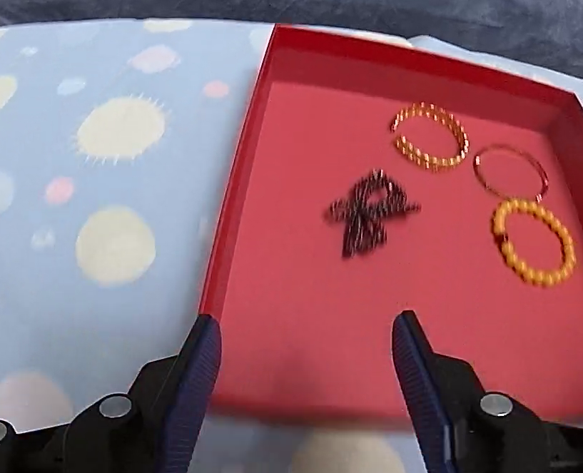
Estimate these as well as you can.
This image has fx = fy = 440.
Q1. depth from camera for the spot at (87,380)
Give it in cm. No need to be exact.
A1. 18 cm

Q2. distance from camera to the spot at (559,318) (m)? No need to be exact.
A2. 0.22 m

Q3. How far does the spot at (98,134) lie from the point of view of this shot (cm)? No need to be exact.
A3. 27 cm

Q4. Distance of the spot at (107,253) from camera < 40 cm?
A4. yes

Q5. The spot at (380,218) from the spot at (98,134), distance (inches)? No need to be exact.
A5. 7 in

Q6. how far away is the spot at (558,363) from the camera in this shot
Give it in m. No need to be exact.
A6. 0.21 m

